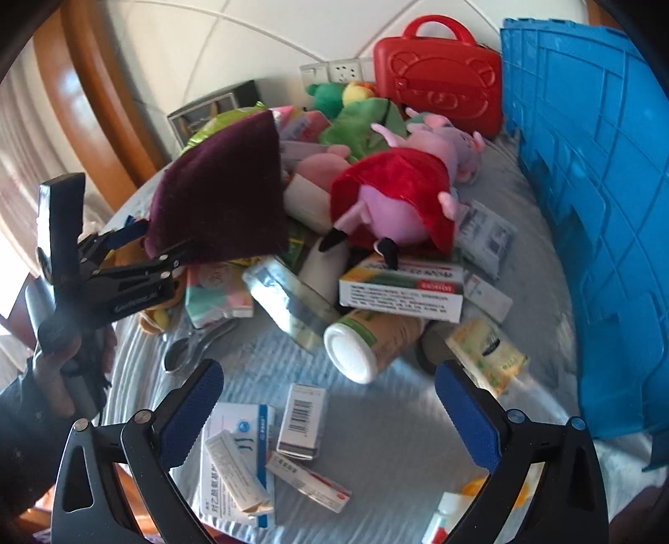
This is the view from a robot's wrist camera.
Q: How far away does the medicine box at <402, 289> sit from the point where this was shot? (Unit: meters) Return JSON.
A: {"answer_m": 0.155}
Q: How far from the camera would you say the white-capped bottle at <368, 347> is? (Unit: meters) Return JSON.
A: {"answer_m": 0.168}
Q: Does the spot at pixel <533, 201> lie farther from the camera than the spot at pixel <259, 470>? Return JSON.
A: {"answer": true}
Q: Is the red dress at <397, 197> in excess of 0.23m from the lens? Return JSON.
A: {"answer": false}
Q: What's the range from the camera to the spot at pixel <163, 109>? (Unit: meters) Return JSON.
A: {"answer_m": 0.630}
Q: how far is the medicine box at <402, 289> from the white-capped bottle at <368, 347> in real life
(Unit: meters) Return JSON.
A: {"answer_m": 0.045}
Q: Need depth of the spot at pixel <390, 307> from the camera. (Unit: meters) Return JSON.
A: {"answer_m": 0.162}
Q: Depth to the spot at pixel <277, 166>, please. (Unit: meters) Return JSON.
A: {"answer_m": 0.241}
